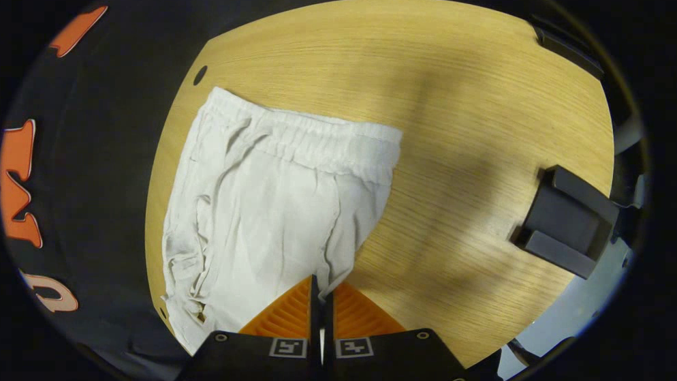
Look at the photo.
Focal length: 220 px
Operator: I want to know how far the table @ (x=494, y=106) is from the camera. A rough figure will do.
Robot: 12 cm
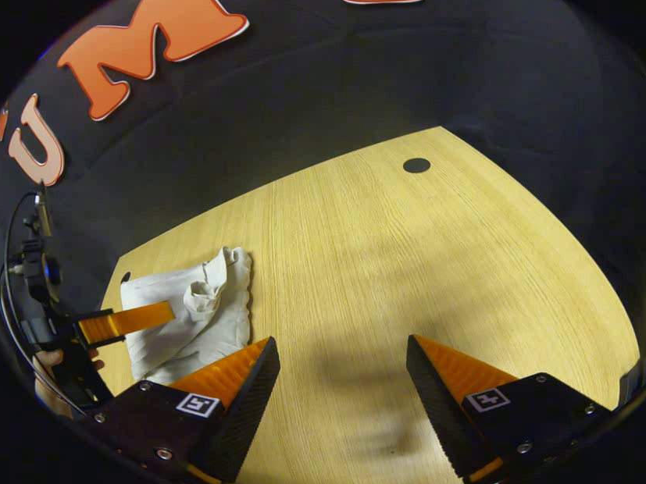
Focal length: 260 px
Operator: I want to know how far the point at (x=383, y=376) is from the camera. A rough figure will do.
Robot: 24 cm
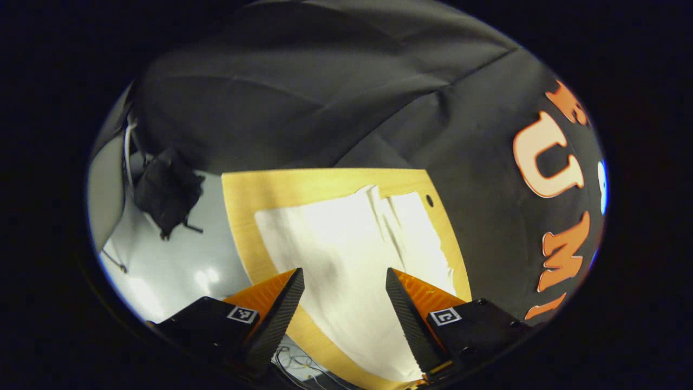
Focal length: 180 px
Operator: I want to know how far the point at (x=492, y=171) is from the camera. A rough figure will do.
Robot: 46 cm
